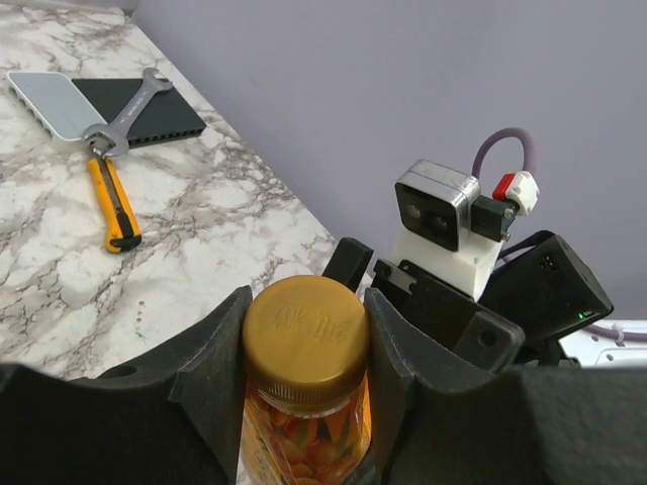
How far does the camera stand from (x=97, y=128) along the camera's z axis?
461 millimetres

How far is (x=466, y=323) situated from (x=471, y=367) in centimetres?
13.7

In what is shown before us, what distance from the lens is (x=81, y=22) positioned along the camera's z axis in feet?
1.967

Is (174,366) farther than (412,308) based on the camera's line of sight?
No

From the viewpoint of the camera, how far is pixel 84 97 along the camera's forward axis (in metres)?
0.488

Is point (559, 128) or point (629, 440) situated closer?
point (629, 440)

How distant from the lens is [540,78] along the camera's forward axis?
0.552 meters

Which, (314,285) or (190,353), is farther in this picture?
(314,285)

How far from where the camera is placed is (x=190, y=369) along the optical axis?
0.077m

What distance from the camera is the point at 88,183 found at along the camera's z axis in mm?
449

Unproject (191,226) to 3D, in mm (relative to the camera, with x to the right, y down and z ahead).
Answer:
(-176, -27, 516)

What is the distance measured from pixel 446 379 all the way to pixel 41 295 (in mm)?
397

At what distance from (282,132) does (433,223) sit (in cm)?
55.8

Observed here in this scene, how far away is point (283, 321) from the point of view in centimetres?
12.0

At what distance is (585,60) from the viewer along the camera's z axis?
0.525 metres

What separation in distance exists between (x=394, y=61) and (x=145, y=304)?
497 millimetres

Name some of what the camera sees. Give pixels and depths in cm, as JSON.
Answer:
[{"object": "wrench", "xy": [126, 111], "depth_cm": 51.1}, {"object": "pale flat slab", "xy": [51, 101], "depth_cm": 45.2}, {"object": "orange knife", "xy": [110, 197], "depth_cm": 43.9}, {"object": "gold cap", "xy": [306, 329], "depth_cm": 11.8}]

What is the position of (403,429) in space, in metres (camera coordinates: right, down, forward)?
(0.014, 0.032, 0.069)
